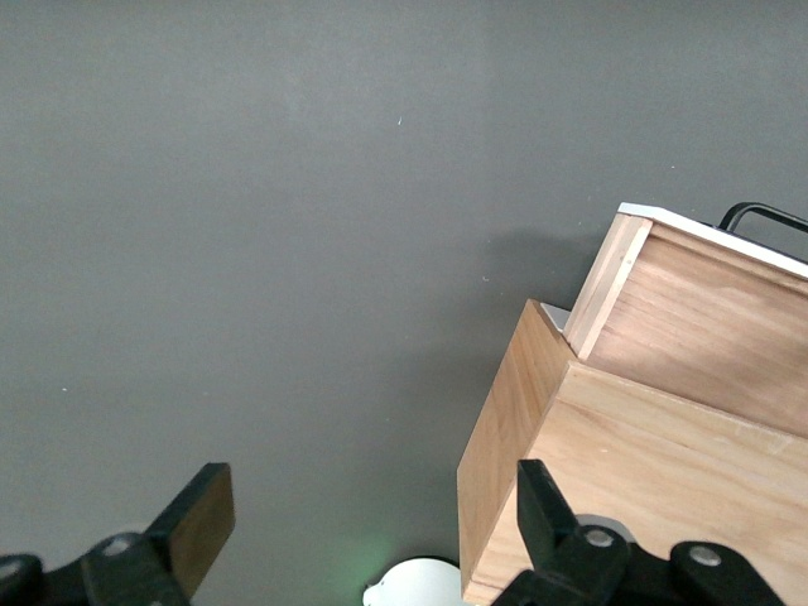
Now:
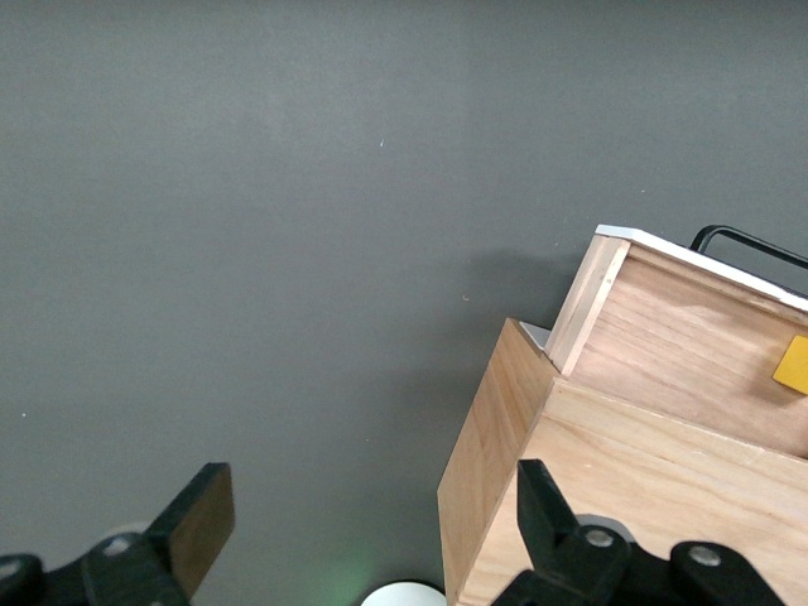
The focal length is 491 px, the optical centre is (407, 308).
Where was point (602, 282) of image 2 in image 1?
[622, 262]
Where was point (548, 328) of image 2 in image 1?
[568, 310]
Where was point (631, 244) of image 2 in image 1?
[654, 223]
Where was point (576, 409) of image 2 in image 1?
[592, 393]
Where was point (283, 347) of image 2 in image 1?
[304, 327]
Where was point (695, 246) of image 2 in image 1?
[723, 225]
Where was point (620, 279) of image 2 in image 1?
[643, 260]
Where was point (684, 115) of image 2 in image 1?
[720, 84]
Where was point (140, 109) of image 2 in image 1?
[161, 91]
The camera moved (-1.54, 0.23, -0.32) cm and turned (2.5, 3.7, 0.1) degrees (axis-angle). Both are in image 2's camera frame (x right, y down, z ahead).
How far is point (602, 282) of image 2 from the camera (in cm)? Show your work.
Match in image 1: (622, 262)
Lens distortion: small
Corrected for the turn = (622, 262) rotated by (-2.5, -3.7, -0.1) degrees = (585, 284)
Parallax in x = 585 - 602 = -17 px
Pixels from centre = 585 - 407 = 178 px
Depth = (focal length * move right - pixels from centre * move ahead) / parallax = (491 * (-1.54) - 178 * (-0.32)) / (-17) = (-756.14 - (-56.96)) / (-17) = -699.18 / (-17) = 41.1 cm
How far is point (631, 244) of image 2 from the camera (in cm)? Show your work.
Match in image 1: (654, 223)
Lens distortion: small
Corrected for the turn = (654, 223) rotated by (-2.5, -3.7, -0.1) degrees = (614, 247)
Parallax in x = 614 - 631 = -17 px
Pixels from centre = 614 - 407 = 207 px
Depth = (focal length * move right - pixels from centre * move ahead) / parallax = (491 * (-1.54) - 207 * (-0.32)) / (-17) = (-756.14 - (-66.24)) / (-17) = -689.9 / (-17) = 40.6 cm
